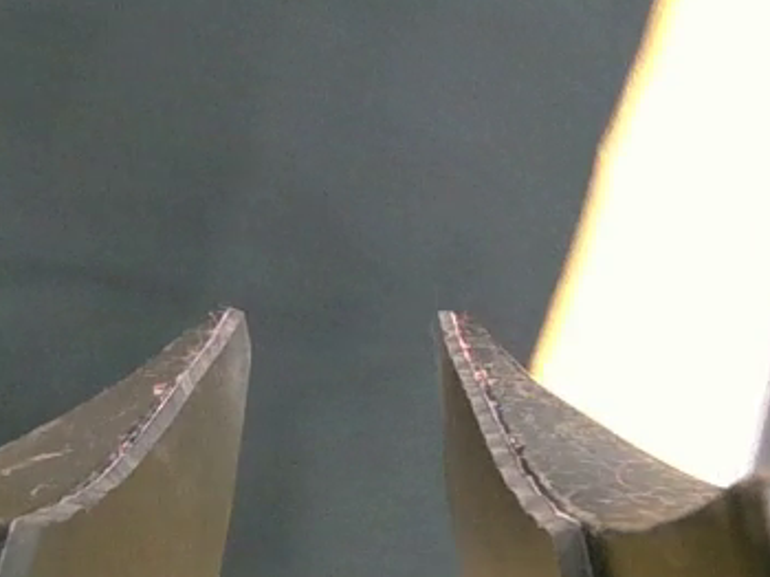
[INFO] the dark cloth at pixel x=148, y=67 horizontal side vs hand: Left
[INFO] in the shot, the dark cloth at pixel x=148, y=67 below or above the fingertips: Above
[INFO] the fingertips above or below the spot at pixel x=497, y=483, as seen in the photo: Above
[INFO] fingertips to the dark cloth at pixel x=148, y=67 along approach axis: 10.3 cm
